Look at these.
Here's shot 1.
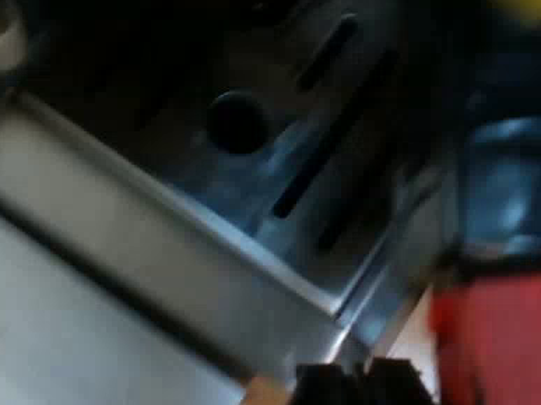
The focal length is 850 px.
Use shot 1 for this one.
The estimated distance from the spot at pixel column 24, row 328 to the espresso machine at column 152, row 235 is 4 cm.
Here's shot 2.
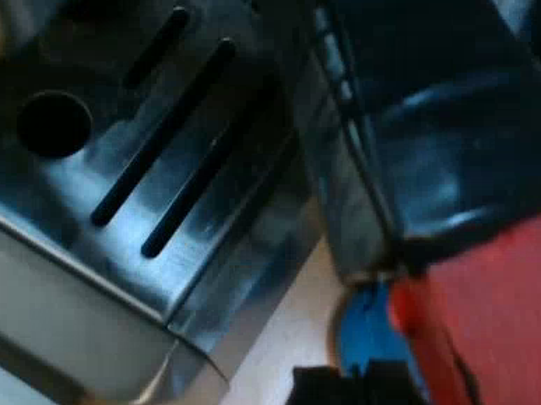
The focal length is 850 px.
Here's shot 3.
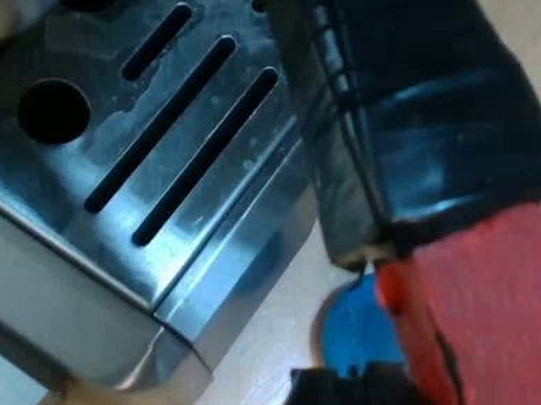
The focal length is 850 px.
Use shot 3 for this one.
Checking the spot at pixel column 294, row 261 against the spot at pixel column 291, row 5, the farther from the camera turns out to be the spot at pixel column 294, row 261.
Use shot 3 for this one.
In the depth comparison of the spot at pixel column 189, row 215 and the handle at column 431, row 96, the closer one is the handle at column 431, row 96.
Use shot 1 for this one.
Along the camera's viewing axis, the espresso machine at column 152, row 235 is 23 cm out.
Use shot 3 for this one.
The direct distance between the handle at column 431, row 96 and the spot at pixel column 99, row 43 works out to 16 cm.
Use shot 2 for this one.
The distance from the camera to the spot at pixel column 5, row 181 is 22 cm.
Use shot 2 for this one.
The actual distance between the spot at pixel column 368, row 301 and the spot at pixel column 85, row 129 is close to 10 cm.
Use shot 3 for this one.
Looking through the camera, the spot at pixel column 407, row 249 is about 10 cm away.
